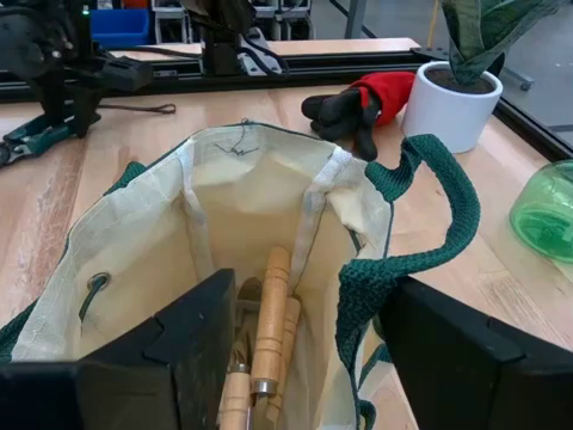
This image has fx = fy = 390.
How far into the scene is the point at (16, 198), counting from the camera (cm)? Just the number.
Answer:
36.5
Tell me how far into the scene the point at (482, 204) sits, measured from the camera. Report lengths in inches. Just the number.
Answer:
16.0
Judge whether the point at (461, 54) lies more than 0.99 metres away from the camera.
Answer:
no
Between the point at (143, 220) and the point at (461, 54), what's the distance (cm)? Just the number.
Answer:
39.3
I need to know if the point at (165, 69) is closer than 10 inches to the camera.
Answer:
no
